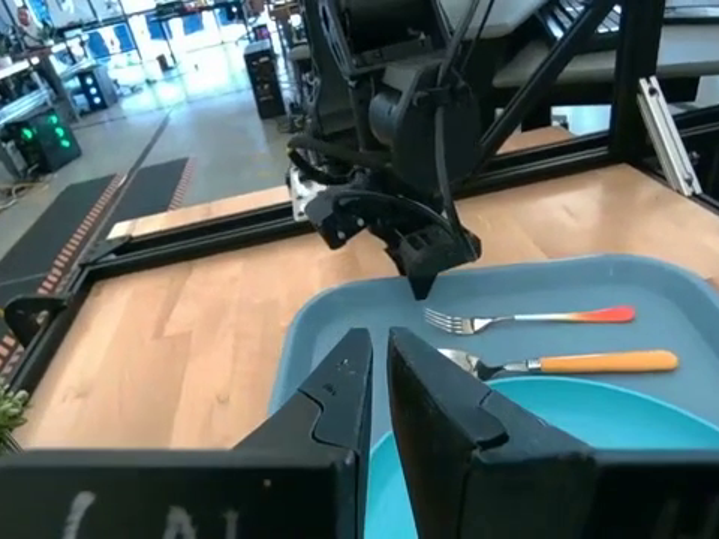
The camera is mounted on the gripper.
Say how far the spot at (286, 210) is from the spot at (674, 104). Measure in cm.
62.1 cm
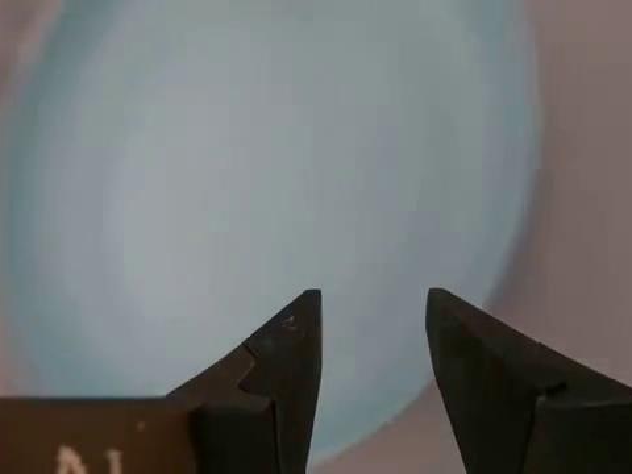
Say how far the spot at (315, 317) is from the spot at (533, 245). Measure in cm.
10.1 cm
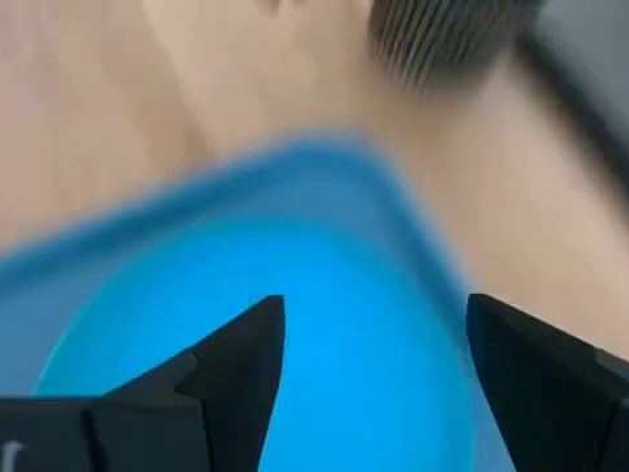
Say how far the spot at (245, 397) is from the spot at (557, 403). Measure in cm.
5.3 cm
